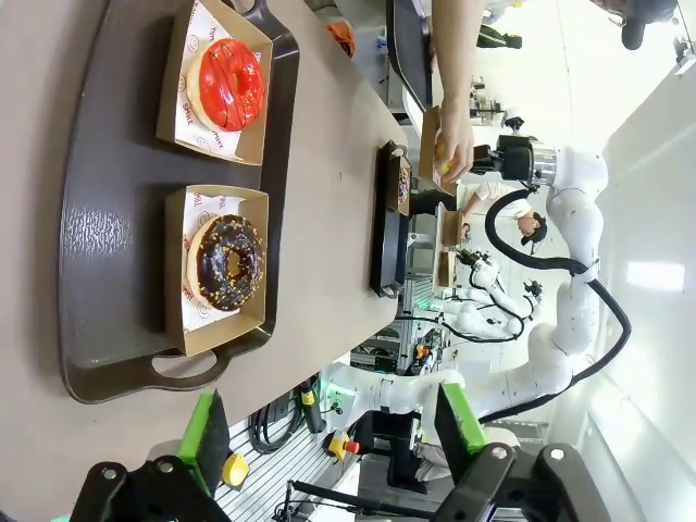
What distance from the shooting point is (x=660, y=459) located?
173.5 cm

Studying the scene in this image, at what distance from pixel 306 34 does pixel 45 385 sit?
21.78 inches

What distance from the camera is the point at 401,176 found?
969 millimetres

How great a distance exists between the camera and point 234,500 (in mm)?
676

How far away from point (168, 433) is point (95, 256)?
18.9 cm

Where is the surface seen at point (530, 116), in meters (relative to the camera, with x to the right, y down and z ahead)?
(2.052, -1.674, 3.874)

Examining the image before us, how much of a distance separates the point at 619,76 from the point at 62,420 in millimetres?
4672

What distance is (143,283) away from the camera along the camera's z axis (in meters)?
0.300

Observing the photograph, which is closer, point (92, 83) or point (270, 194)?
point (92, 83)

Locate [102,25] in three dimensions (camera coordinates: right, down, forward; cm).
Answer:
(-18.4, -18.1, 21.5)

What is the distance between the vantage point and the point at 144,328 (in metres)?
0.303

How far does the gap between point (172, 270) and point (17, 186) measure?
152mm

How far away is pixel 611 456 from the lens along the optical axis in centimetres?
247.6

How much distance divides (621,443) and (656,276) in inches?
52.85

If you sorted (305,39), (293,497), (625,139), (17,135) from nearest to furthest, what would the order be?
(17,135)
(305,39)
(293,497)
(625,139)

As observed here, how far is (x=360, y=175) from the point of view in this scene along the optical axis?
80.3 centimetres

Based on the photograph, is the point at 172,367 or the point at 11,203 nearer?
the point at 11,203

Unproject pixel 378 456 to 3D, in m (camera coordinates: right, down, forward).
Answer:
(0.284, 1.691, 3.223)

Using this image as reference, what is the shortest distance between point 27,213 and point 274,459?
0.811 meters

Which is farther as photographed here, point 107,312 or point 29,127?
point 107,312

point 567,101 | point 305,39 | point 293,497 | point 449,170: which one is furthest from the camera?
point 567,101

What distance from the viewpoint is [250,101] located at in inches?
13.66

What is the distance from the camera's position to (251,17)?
374mm
